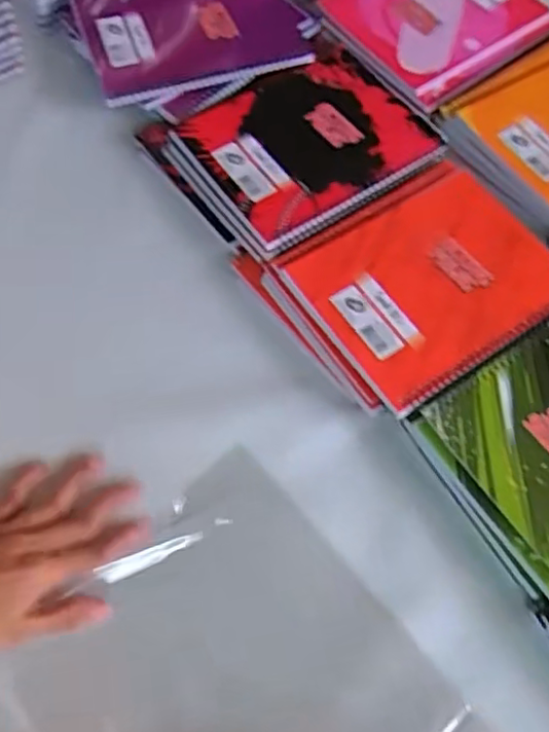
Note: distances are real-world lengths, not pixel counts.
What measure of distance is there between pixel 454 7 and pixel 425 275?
13.37 inches

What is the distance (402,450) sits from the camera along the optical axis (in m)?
0.503

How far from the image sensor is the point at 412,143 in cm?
60.5

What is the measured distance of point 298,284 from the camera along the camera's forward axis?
53.4 centimetres

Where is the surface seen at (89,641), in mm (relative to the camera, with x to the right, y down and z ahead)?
(-121, 180, 443)

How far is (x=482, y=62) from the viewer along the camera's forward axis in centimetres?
66.7

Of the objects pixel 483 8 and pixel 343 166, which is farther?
pixel 483 8

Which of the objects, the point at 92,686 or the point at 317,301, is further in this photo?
the point at 317,301

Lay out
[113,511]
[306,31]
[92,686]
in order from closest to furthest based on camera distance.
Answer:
[92,686] < [113,511] < [306,31]

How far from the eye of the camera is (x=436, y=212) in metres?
0.571

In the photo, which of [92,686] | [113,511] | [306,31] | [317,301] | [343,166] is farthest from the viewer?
[306,31]

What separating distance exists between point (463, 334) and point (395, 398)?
0.259 ft

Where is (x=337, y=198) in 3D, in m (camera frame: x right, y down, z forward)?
(0.054, -0.142, 0.570)

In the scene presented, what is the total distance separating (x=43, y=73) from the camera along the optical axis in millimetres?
646

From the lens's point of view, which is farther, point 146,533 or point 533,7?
point 533,7

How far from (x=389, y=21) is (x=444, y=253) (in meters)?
0.283

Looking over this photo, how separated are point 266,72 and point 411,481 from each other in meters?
0.402

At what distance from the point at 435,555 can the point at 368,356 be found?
0.495ft

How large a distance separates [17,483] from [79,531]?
0.060 m

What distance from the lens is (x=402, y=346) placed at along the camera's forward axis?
51.6cm

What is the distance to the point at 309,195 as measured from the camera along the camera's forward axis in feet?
1.865

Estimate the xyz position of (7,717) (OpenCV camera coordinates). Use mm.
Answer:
(-164, 215, 414)

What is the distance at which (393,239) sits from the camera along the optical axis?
0.557 m
